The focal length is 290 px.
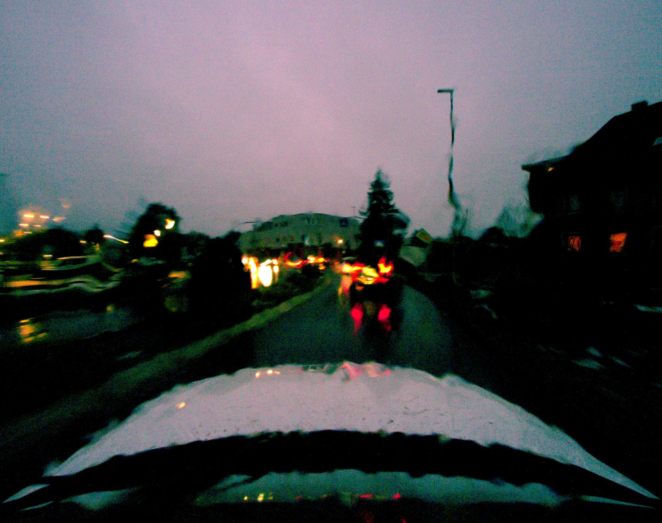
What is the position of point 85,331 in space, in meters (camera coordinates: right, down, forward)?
(-3.12, 0.87, 3.59)

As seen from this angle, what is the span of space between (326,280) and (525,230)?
10.0 meters

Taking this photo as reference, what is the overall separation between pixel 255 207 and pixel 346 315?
29.3 metres

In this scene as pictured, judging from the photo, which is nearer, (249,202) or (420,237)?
(420,237)

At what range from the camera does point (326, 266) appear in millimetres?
29921

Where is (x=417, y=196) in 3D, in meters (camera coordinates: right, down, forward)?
(4.78, -3.58, 16.30)

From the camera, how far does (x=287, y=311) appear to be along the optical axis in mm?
8438

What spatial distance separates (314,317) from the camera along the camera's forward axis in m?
29.6

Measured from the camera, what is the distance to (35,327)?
341 cm

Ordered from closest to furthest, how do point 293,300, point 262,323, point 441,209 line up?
point 262,323
point 293,300
point 441,209

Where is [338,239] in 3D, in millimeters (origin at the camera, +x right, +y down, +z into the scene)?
(1693, -5036, 67159)

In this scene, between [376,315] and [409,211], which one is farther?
[409,211]

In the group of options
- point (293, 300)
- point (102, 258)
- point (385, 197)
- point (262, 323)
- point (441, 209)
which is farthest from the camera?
point (385, 197)

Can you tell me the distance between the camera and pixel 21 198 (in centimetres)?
254

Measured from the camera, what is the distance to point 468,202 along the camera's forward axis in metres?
15.4

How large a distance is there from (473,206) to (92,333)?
16.1 metres

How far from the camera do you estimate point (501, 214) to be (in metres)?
13.1

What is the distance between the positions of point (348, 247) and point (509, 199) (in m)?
50.3

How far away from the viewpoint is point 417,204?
16.3 meters

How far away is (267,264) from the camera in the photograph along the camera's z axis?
158 feet

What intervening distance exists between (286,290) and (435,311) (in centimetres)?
481

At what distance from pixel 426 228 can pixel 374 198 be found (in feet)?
88.9
